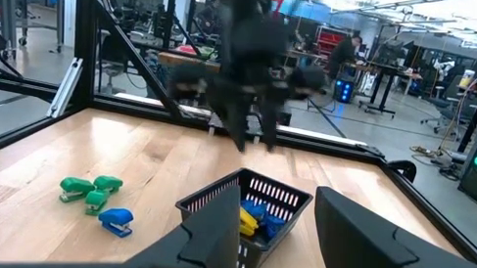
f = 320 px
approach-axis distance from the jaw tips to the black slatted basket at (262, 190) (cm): 30.7
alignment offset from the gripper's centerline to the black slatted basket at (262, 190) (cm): right by 0.5, down by 16.1
